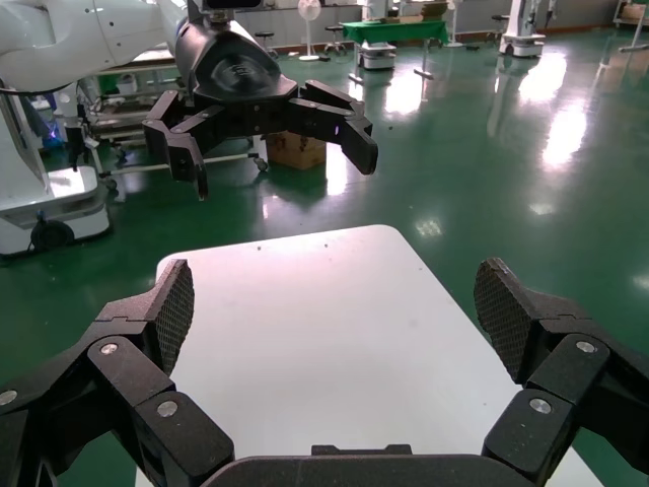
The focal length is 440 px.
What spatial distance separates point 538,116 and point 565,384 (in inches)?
151.77

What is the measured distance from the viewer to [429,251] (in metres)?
2.017

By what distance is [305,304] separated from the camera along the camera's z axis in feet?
2.793

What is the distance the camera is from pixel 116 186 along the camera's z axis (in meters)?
2.692

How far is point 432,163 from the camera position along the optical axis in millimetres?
2779

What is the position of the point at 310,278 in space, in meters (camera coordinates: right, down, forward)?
(-0.030, 0.073, 0.919)

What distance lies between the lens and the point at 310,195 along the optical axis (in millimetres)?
2488

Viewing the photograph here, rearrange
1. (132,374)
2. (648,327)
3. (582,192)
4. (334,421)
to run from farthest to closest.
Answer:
1. (582,192)
2. (648,327)
3. (334,421)
4. (132,374)

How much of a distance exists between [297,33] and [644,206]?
4.489 metres

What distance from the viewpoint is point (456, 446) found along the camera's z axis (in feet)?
1.982

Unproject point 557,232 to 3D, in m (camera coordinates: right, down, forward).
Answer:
(1.086, -0.049, 2.114)

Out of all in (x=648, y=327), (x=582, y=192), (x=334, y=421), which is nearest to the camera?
(x=334, y=421)

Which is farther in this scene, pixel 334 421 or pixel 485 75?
pixel 485 75

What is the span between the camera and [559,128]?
10.604ft

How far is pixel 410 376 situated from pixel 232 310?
34.9cm

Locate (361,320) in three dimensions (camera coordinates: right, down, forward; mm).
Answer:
(67, 140, 814)

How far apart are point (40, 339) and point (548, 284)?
6.529ft

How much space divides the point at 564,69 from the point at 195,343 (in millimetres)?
5004

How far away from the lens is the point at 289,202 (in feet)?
8.006

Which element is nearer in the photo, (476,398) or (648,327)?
(476,398)

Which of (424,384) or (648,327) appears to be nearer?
(424,384)

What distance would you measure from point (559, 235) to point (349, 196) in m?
1.046

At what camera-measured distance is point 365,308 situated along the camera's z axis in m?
0.841
